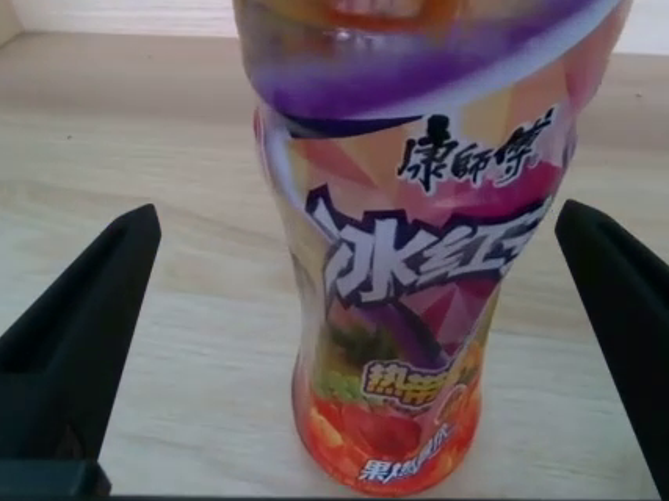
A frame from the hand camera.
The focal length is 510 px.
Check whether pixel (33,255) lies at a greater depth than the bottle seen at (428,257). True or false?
true
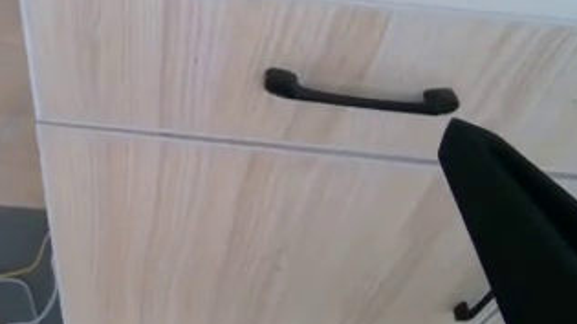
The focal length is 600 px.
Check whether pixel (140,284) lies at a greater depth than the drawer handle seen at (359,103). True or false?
true
